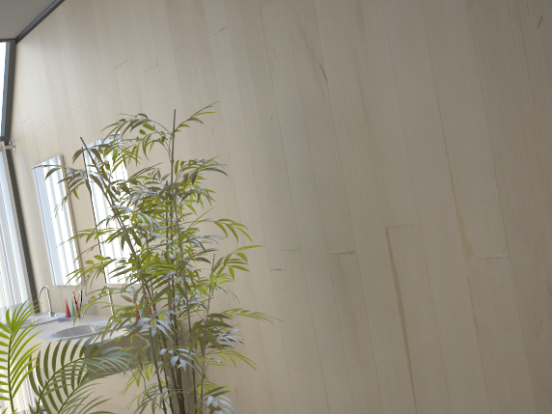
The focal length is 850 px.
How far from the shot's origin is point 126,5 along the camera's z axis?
14.6ft

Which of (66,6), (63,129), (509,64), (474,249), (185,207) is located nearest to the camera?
(509,64)

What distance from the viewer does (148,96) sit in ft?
14.4

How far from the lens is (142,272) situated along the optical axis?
3.01m

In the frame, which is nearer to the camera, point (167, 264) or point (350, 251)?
point (350, 251)

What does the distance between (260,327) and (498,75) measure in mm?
1793

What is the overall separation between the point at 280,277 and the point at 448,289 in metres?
1.01

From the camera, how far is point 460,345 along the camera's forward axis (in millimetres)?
2695

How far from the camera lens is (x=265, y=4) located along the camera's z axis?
335 centimetres

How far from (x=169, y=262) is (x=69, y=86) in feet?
7.91

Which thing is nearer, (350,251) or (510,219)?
(510,219)

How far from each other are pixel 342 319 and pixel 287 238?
0.44 meters

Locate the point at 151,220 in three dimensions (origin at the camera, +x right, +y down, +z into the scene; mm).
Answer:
(-443, 49, 3068)

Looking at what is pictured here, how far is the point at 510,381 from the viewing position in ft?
8.32

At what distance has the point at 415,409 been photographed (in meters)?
2.94

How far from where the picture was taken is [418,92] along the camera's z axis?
8.81 feet

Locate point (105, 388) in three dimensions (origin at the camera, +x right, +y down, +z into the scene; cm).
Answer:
(-104, 111, 525)

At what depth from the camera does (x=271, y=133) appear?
345cm

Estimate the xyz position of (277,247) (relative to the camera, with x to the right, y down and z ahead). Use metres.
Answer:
(0.01, 0.17, 3.55)

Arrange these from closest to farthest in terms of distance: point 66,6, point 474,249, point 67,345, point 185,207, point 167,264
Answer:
1. point 474,249
2. point 67,345
3. point 167,264
4. point 185,207
5. point 66,6

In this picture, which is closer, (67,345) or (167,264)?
(67,345)

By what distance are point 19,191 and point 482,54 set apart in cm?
495

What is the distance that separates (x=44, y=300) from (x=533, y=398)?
4.79 metres
